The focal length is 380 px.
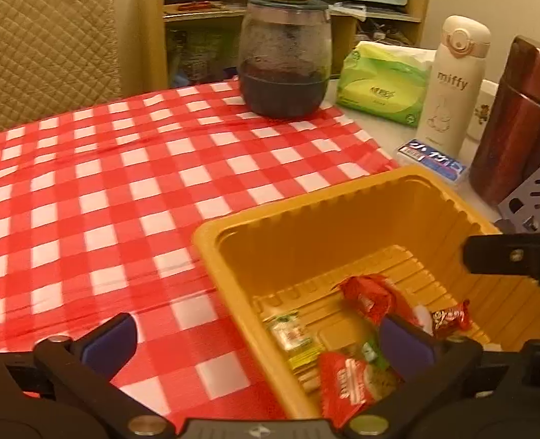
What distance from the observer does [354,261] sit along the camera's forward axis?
1.028 ft

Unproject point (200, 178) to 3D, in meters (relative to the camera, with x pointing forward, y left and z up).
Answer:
(0.388, 0.072, 0.043)

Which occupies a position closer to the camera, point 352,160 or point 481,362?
point 481,362

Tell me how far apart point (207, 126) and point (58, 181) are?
0.646 ft

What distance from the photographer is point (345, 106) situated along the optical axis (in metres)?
0.550

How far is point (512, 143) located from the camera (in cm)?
35.3

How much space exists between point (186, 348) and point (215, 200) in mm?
160

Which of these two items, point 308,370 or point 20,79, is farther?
point 20,79

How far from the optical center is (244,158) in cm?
41.8

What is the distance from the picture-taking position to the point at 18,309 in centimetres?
24.7

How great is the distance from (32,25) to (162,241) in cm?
91.8

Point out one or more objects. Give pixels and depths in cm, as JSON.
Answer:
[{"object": "checked tablecloth", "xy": [66, 209], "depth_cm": 34.0}]

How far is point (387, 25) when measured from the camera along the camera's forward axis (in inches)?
45.59

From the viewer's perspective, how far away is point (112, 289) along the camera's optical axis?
27.3 cm

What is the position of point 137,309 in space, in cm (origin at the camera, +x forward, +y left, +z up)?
(26.0, 9.7, -6.6)

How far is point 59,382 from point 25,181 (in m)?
0.380

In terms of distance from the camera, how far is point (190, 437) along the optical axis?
0.056 metres

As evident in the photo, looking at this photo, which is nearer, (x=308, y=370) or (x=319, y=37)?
(x=308, y=370)
